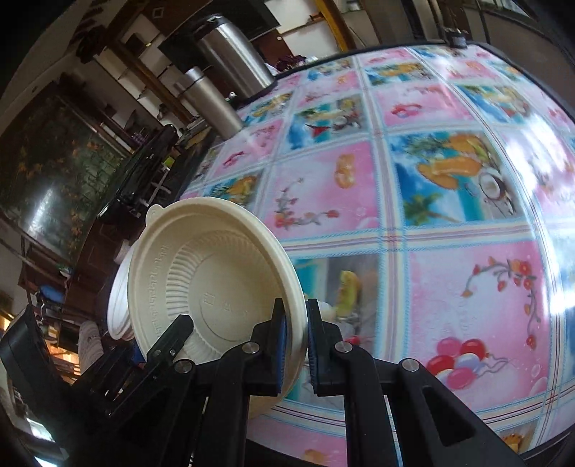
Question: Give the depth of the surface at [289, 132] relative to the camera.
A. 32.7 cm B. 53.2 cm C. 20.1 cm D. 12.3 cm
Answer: A. 32.7 cm

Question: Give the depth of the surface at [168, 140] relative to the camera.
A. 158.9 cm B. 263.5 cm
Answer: A. 158.9 cm

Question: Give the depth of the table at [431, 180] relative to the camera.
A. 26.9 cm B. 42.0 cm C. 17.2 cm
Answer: C. 17.2 cm

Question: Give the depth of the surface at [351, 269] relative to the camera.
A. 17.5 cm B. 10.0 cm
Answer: A. 17.5 cm

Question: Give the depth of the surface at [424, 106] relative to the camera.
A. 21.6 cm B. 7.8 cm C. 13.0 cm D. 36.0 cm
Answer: A. 21.6 cm

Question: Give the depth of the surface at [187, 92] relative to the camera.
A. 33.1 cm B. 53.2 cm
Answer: A. 33.1 cm

